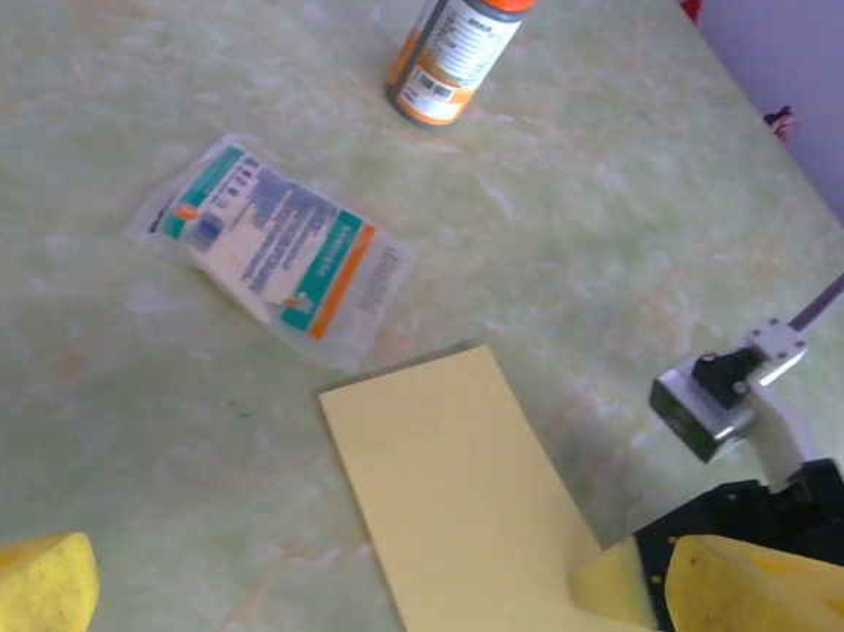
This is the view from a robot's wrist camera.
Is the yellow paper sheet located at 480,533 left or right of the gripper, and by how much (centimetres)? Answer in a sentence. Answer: To be in line with the yellow paper sheet located at 480,533, the fingertips should slide 4.7 cm right.
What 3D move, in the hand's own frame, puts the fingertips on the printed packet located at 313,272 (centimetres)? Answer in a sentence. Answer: The gripper should go 3.6 cm left, 3.7 cm down and 20.6 cm forward.
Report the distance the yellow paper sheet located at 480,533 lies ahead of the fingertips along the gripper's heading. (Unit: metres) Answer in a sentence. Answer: In the pointing direction, the distance still to close between the jaws and the yellow paper sheet located at 480,533 is 0.128 m.
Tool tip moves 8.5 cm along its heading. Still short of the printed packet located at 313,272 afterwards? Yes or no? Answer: Yes
